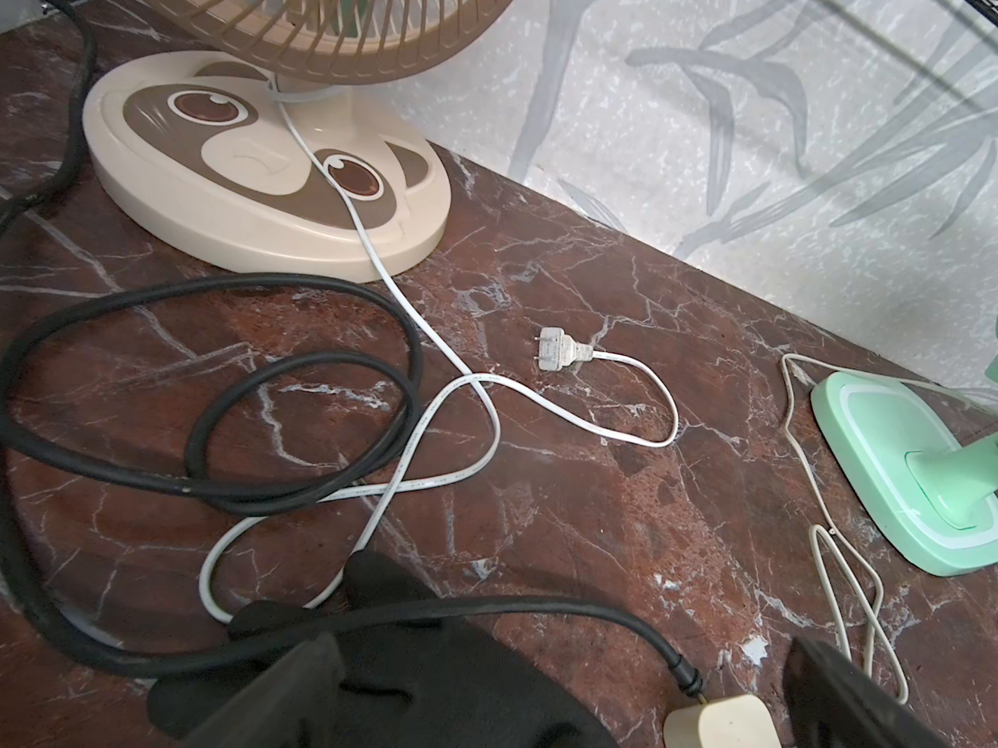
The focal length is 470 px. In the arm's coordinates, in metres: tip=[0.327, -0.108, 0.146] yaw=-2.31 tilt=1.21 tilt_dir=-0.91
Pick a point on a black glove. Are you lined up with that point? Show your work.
Black glove: at (463, 737)
Going straight down, the gripper lands at: (430, 741)
Offset right in the image ≈ 0.013 m
Offset up in the image ≈ 0.002 m
Image right, in the arm's axes = (cos(yaw), sin(yaw)) = (cos(-2.31), sin(-2.31)) = (-0.674, -0.739)
Image up, in the arm's axes = (-sin(yaw), cos(yaw)) = (0.739, -0.674)
Move = offset right * image right + offset up * image up = 0.013 * (-0.674, -0.739) + 0.002 * (0.739, -0.674) = (-0.007, -0.011) m
Goal = tip + move = (0.327, -0.108) + (-0.007, -0.011) = (0.320, -0.119) m
Distance to move = sqrt((-0.007)^2 + (-0.011)^2) = 0.013 m
Lined up (within 0.02 m)? 0.013 < 0.02, so yes
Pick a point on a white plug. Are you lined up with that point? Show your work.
White plug: at (560, 350)
Going straight down, the gripper lands at: (430, 741)
Offset right in the image ≈ 0.051 m
Offset up in the image ≈ 0.213 m
Image right, in the arm's axes = (cos(yaw), sin(yaw)) = (cos(-2.31), sin(-2.31)) = (-0.674, -0.739)
Image up, in the arm's axes = (-sin(yaw), cos(yaw)) = (0.739, -0.674)
Move = offset right * image right + offset up * image up = 0.051 * (-0.674, -0.739) + 0.213 * (0.739, -0.674) = (0.123, -0.181) m
Goal = tip + move = (0.327, -0.108) + (0.123, -0.181) = (0.450, -0.289) m
Distance to move = sqrt(0.123^2 + (-0.181)^2) = 0.219 m
Lined up (within 0.02 m)? 0.219 >= 0.02, so no
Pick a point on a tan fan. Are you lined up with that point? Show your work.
Tan fan: at (207, 169)
Going straight down, the gripper lands at: (430, 741)
Offset right in the image ≈ -0.179 m
Offset up in the image ≈ 0.252 m
Image right, in the arm's axes = (cos(yaw), sin(yaw)) = (cos(-2.31), sin(-2.31)) = (-0.674, -0.739)
Image up, in the arm's axes = (-sin(yaw), cos(yaw)) = (0.739, -0.674)
Move = offset right * image right + offset up * image up = -0.179 * (-0.674, -0.739) + 0.252 * (0.739, -0.674) = (0.307, -0.038) m
Goal = tip + move = (0.327, -0.108) + (0.307, -0.038) = (0.634, -0.146) m
Distance to move = sqrt(0.307^2 + (-0.038)^2) = 0.309 m
Lined up (within 0.02 m)? 0.309 >= 0.02, so no
